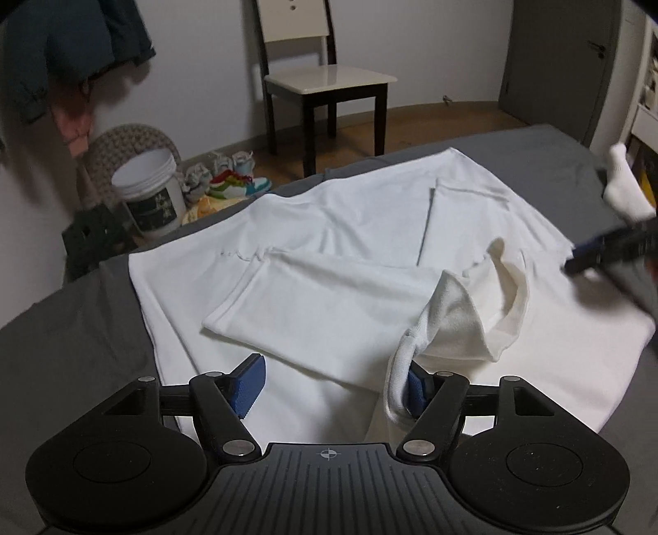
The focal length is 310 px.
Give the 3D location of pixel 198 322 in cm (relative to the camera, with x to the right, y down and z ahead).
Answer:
(-9.9, 2.6, 23.0)

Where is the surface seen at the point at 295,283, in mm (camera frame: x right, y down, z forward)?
(-24, -6, 253)

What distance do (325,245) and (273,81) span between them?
3.502ft

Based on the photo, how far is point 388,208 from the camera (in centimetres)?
31.5

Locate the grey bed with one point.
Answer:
(74, 329)

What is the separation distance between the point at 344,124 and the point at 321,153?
14.36 inches

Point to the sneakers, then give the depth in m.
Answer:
(230, 177), 1.073 m

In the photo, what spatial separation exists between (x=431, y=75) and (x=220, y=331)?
1.966 m

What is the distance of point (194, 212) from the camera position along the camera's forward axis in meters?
1.002

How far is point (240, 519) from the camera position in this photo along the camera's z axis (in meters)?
0.042

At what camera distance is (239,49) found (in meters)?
1.013

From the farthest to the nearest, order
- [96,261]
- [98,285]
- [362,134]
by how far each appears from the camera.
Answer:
[362,134], [96,261], [98,285]

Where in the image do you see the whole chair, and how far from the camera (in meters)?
(325, 82), 0.931 meters

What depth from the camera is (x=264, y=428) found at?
0.181 meters

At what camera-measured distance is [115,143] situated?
38.81 inches

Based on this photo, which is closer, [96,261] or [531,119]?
[96,261]

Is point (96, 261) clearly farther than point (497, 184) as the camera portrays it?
Yes

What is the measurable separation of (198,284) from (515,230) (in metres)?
0.330

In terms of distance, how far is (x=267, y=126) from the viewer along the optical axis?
1.282m

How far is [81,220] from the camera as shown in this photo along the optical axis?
2.558 feet
